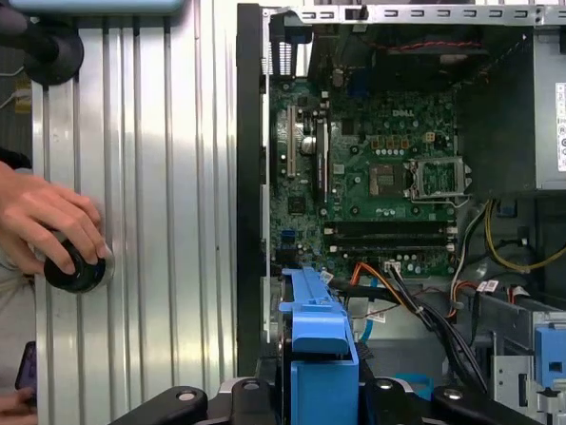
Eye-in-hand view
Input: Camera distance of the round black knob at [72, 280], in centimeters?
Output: Roughly 43 centimeters from the viewpoint.
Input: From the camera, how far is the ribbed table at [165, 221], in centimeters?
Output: The depth is 48 centimeters.
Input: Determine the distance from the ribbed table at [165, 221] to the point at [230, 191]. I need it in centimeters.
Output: Best guess: 9 centimeters.
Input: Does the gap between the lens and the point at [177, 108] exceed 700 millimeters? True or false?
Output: false
